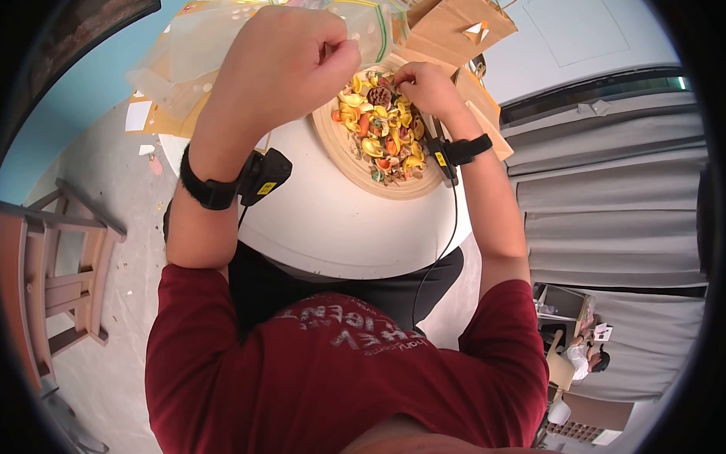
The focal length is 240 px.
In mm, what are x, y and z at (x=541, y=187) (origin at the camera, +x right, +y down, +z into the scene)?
(1630, -347, 1665)

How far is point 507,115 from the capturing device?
1.789m

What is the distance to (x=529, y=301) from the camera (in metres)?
0.255

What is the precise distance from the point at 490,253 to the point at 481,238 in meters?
0.028

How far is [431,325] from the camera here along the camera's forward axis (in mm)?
1315

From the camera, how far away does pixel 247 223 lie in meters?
0.304

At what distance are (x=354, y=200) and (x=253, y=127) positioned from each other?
259 millimetres

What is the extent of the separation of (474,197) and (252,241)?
1.098 ft

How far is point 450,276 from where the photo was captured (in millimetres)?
609

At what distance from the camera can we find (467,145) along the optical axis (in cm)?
29.4

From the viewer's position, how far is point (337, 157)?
12.87 inches

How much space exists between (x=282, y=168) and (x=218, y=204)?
0.067m

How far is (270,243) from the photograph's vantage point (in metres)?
0.322

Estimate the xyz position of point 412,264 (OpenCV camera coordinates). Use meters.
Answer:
(0.095, 0.071, 0.441)

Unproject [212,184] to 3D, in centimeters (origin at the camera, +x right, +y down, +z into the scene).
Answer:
(-12.0, -3.3, 15.7)

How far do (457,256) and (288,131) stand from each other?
0.524 meters

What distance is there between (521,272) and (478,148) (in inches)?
7.61

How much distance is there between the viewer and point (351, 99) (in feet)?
1.116
